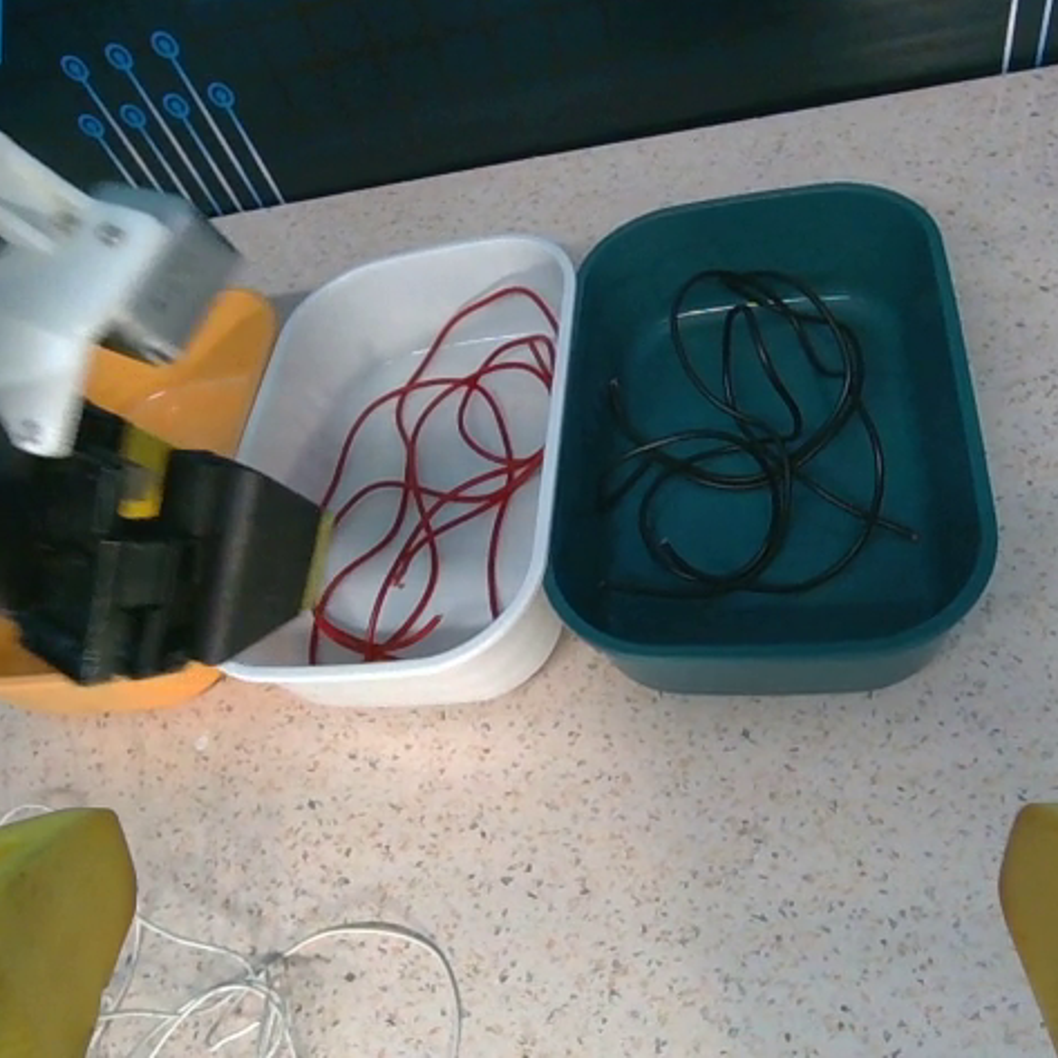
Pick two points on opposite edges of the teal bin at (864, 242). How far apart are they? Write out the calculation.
True size ≈ 16.3 cm
Edges: (564, 438), (980, 438)
Apparent size = 980 - 564 = 416 px
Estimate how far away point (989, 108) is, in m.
0.508
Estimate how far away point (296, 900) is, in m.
0.360
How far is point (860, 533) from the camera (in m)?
0.374
